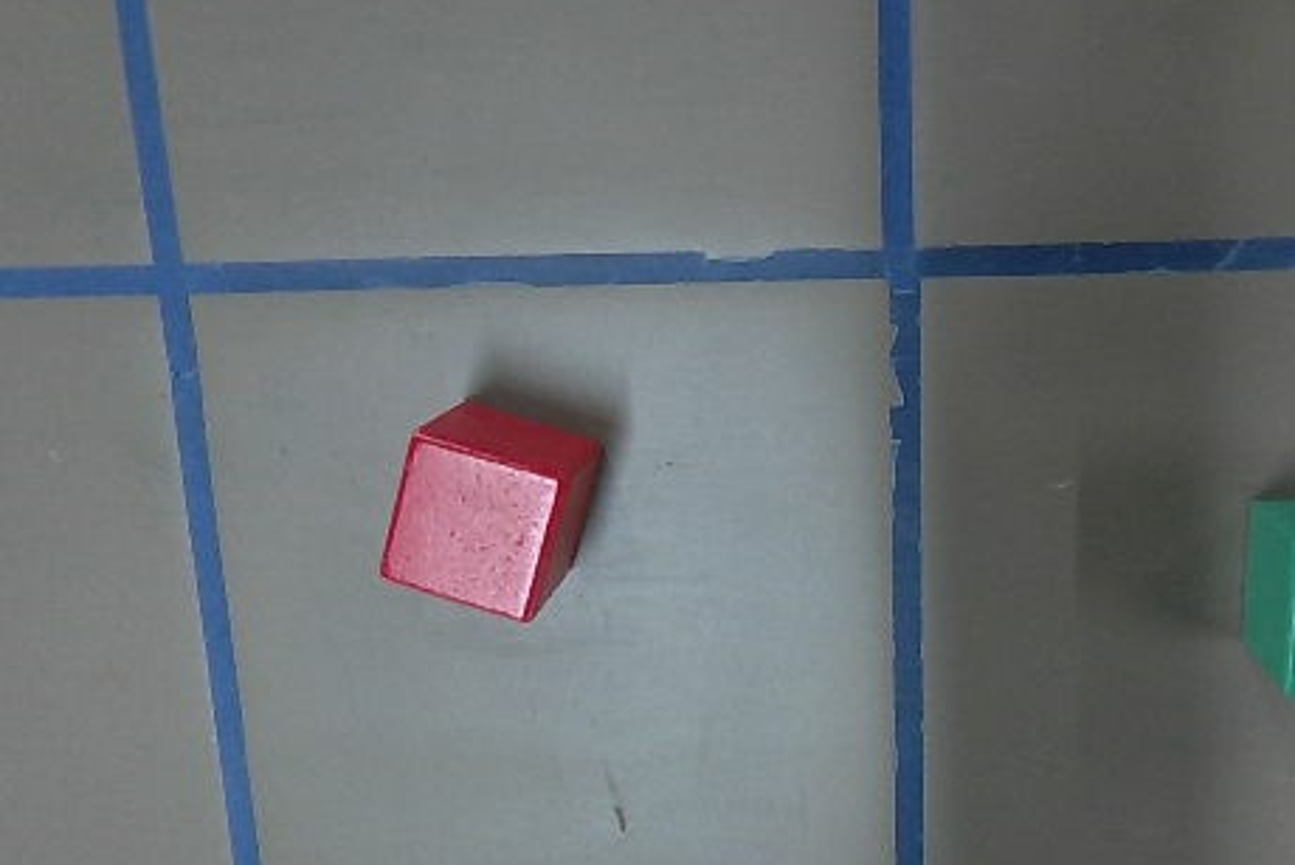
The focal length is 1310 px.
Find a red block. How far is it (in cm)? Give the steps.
Position in the image: (494, 491)
Opposite edges: (462, 600), (516, 419)
Size in the image = sqrt((516 - 462)**2 + (600 - 419)**2) = 189 px
Physical size ~ 6.1 cm
Distance = focal length * physical size / size in the image = 1310 * 6.1 / 189 = 42.3 cm
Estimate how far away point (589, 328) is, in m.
0.426
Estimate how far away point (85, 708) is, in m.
0.464
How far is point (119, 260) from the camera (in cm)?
42.7
